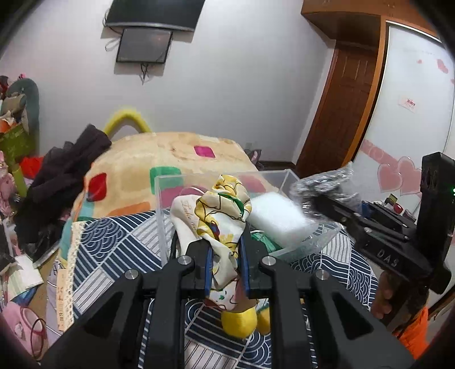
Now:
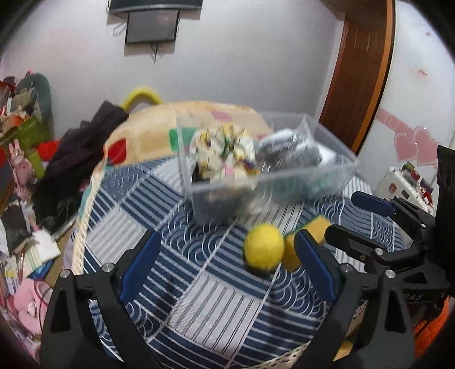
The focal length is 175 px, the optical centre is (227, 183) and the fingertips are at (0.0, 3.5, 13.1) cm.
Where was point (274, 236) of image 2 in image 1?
[249, 317]
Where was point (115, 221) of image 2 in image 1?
[99, 282]
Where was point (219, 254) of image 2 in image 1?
[198, 321]
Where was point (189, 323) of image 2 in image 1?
out of view
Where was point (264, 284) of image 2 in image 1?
[239, 345]
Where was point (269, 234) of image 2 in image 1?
[243, 317]
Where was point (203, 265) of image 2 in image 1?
[184, 331]
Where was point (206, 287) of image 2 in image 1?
[188, 348]
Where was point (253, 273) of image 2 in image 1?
[230, 338]
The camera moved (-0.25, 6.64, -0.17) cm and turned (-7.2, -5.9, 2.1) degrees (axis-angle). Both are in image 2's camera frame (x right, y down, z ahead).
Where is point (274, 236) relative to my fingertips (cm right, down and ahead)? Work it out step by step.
Same point in image 1: (249, 317)
Lens distortion: too large to triangulate
Estimated depth ≈ 15.9 cm
Right of the camera ≈ 4.5 cm
Down from the camera ≈ 5.1 cm
Offset = (right, down, depth) - fingertips = (4.5, 5.1, 15.9) - (0.0, 3.5, 13.1) = (4.5, 1.6, 2.8) cm
Between the fingers? no
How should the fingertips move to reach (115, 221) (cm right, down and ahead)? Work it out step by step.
Same point in image 1: (99, 282)
Lens distortion: too large to triangulate
Estimated depth ≈ 19.1 cm
Right of the camera ≈ -14.6 cm
Down from the camera ≈ 5.0 cm
Offset = (right, down, depth) - fingertips = (-14.6, 5.0, 19.1) - (0.0, 3.5, 13.1) = (-14.6, 1.5, 6.0) cm
Between the fingers? no
